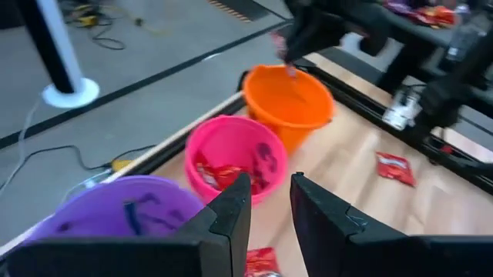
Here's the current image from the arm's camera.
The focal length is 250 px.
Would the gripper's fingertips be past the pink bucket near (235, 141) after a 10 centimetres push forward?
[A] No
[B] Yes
[A] No

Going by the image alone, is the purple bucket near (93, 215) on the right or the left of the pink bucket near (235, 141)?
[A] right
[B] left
[B] left

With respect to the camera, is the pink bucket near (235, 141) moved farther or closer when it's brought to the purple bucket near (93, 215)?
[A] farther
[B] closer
[B] closer

